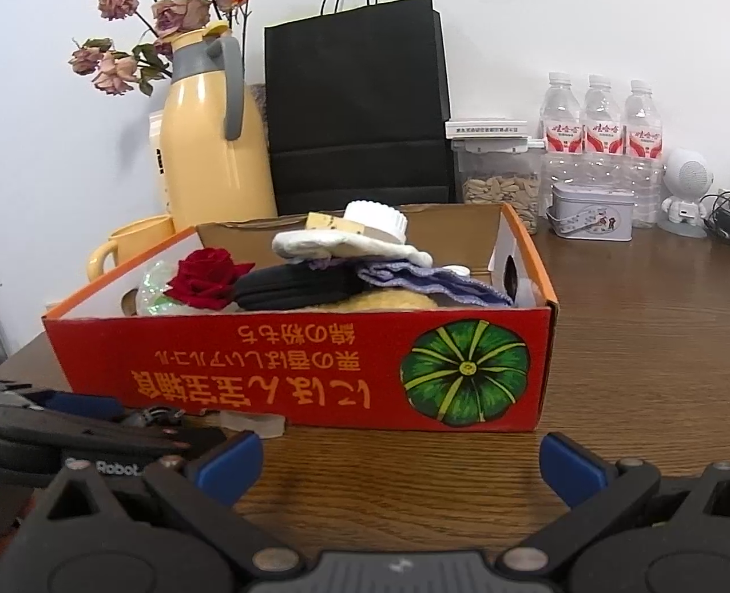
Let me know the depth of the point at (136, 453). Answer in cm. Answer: 13.4
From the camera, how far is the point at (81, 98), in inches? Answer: 30.3
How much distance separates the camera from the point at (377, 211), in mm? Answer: 238
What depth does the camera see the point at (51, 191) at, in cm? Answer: 90.3
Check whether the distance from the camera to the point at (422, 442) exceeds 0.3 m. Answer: no
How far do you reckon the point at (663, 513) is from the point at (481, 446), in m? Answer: 0.130
